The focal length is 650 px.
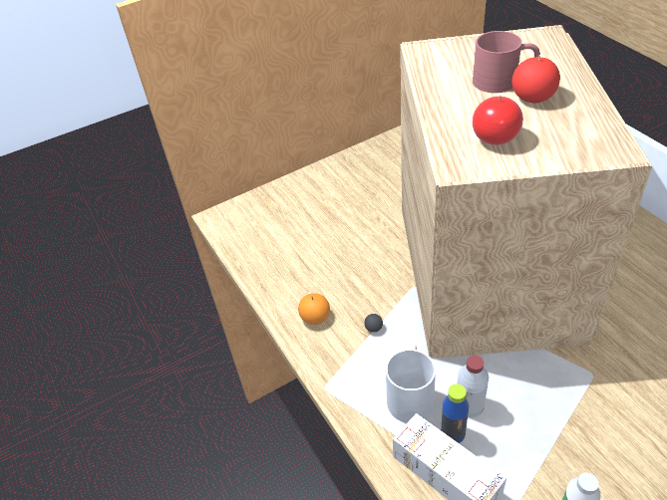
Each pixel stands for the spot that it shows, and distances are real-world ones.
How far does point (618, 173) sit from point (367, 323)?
580mm

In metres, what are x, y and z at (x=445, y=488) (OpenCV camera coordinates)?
(0.190, 0.407, 1.107)

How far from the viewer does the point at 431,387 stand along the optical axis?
1.178 metres

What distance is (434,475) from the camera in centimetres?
110.8

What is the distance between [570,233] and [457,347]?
34.1cm

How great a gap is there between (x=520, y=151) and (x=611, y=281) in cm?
33.9

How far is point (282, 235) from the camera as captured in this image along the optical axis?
162.9cm

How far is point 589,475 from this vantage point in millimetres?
1019

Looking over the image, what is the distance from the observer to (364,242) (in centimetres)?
158.8

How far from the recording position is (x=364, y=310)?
1439 mm

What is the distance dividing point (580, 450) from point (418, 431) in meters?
0.297

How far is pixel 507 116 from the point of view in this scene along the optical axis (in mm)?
1020

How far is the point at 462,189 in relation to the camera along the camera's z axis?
3.341 ft

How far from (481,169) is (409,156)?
0.344 metres

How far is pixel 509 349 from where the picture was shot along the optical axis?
1325mm

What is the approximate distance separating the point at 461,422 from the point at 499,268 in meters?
0.280

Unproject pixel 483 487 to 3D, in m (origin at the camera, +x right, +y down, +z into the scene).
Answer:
(0.245, 0.390, 1.068)

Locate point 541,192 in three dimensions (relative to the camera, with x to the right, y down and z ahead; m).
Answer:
(0.326, -0.090, 1.031)
